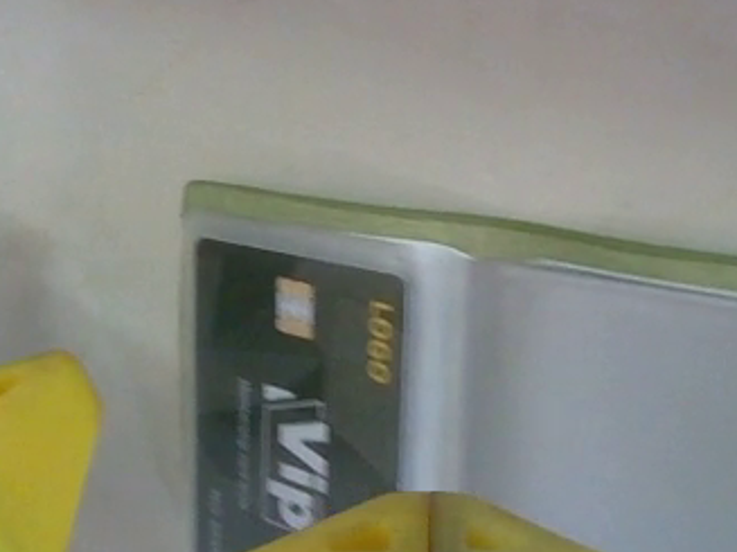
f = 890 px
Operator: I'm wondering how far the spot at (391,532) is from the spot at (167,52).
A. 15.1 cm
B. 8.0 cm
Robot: A.
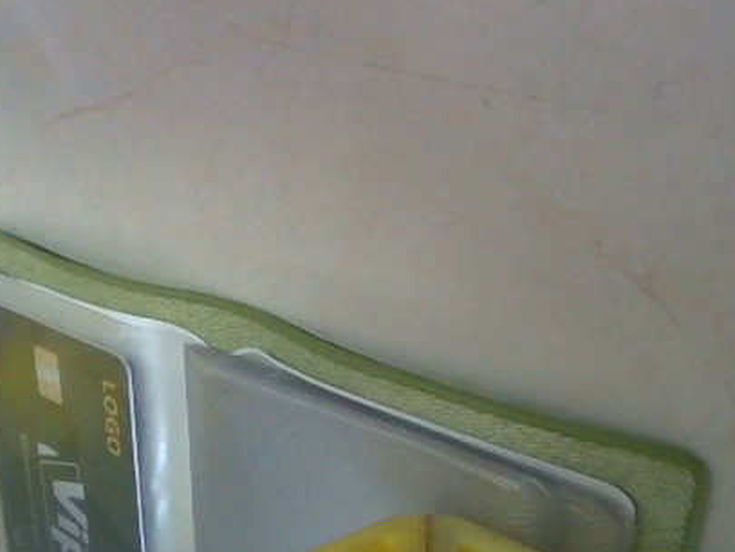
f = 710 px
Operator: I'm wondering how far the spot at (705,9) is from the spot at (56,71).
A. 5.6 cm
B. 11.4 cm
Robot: B.
